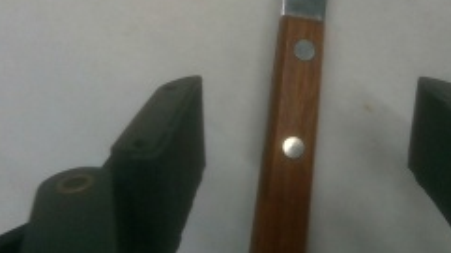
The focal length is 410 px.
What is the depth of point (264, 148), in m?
0.120
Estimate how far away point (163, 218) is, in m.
0.069
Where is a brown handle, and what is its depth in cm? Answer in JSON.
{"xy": [277, 248], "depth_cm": 11.0}
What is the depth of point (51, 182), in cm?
6.5
